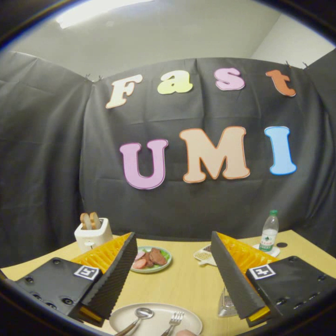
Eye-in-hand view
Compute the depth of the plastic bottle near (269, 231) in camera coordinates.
The estimated depth of the plastic bottle near (269, 231) from the camera is 41.3 cm.
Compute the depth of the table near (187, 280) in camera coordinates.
The estimated depth of the table near (187, 280) from the camera is 37.6 cm.
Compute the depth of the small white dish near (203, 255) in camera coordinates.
The estimated depth of the small white dish near (203, 255) from the camera is 52.2 cm.
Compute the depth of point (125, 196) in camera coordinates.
The estimated depth of point (125, 196) from the camera is 85.9 cm.
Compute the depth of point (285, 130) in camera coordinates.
The estimated depth of point (285, 130) from the camera is 62.1 cm.
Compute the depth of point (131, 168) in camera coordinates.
The estimated depth of point (131, 168) from the camera is 85.0 cm.
